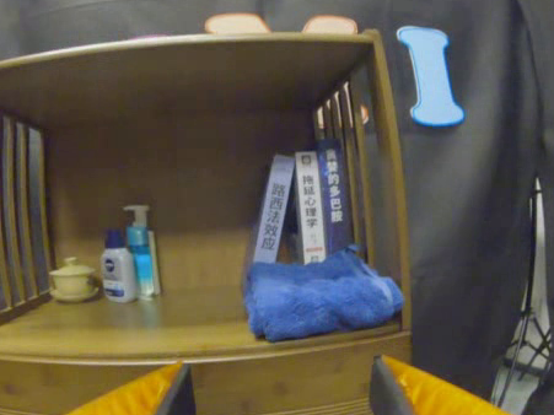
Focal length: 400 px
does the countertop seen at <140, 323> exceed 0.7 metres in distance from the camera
no
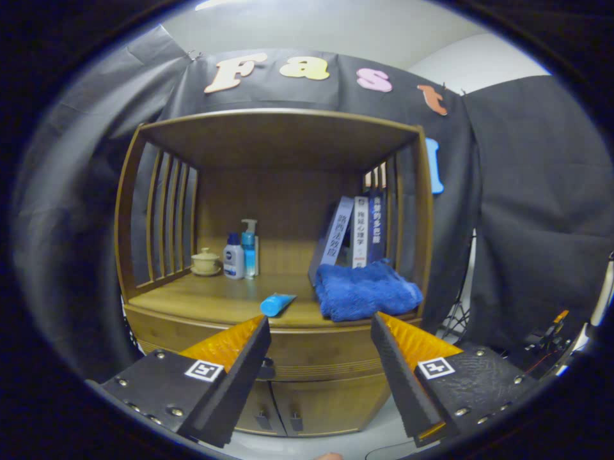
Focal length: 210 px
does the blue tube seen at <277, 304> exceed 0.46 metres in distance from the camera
no
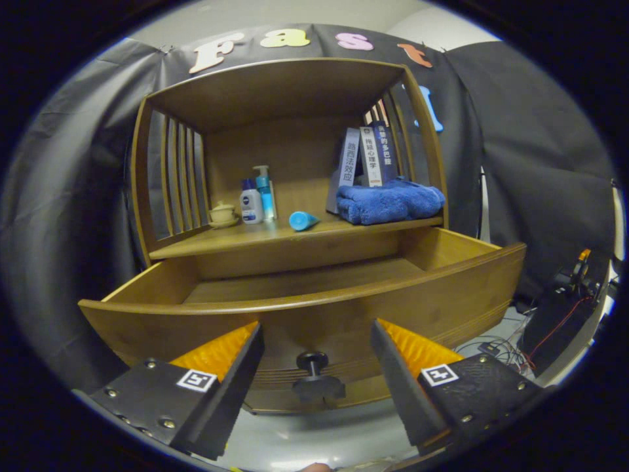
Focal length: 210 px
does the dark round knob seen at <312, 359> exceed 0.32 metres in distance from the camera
no
